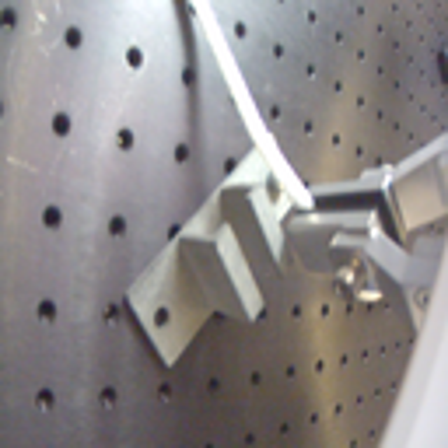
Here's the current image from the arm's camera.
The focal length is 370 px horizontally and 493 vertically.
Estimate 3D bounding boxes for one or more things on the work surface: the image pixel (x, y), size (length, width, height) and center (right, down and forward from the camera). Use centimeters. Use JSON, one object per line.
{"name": "gray plastic bracket", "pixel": [204, 271], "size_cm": [8.1, 3.0, 2.9], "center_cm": [0.3, 0.8, 14.6]}

